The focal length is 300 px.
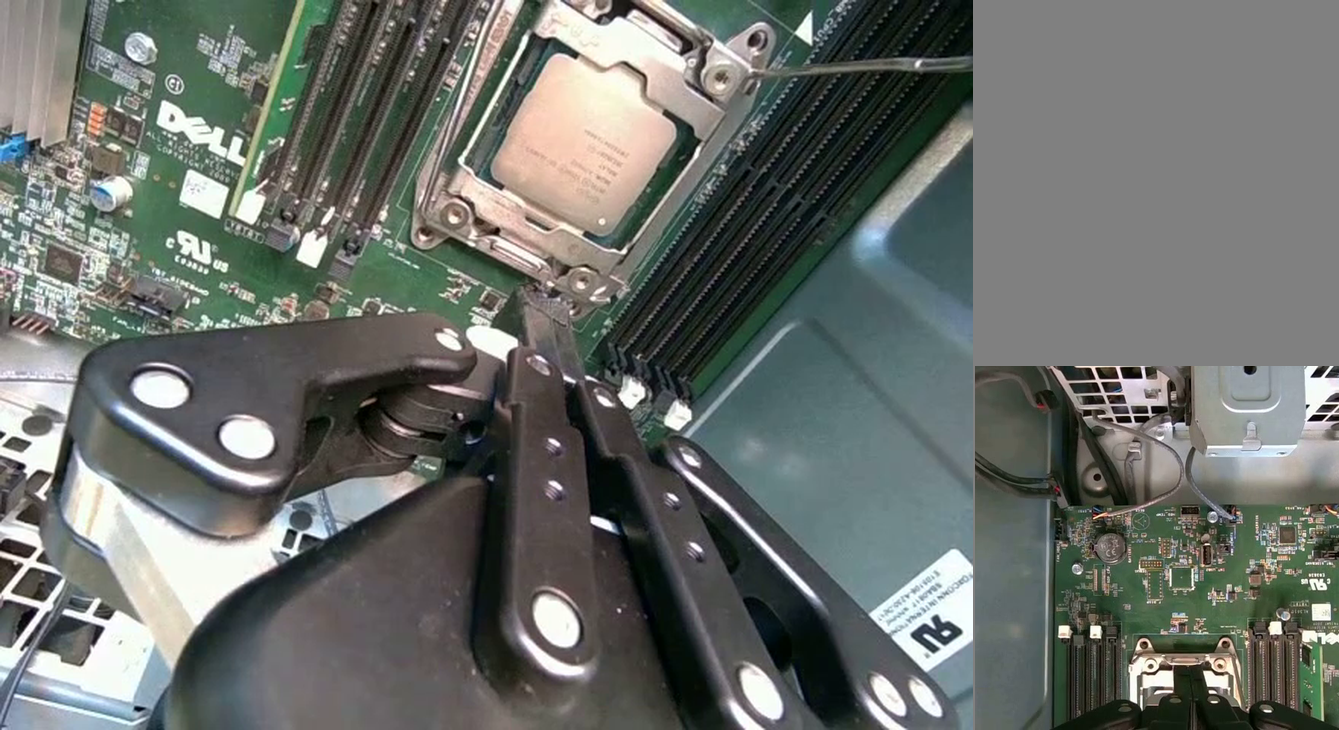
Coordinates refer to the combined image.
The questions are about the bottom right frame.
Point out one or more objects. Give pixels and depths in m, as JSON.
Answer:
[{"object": "green board", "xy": [1178, 572], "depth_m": 0.207}]

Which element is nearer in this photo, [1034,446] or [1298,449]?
[1034,446]

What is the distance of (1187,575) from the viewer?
207 millimetres

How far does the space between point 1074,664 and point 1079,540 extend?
84 mm

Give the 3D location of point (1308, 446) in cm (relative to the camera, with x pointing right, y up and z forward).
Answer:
(11.4, 7.7, 22.1)

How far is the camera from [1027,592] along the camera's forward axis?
0.591 ft

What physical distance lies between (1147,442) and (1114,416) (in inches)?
1.27

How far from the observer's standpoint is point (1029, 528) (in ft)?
0.602

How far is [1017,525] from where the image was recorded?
0.170m

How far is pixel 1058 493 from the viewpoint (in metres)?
0.199

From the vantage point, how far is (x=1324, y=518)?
0.203 meters

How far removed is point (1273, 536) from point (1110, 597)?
12.1 cm

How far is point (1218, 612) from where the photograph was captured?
204 mm

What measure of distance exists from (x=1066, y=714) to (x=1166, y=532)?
14.3 cm

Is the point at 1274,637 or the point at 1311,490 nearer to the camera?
the point at 1274,637

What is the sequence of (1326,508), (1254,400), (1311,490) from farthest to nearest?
(1311,490) > (1326,508) > (1254,400)

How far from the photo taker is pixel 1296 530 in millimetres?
204

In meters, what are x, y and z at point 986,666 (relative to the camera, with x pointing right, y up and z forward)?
(-0.079, -0.055, 0.141)
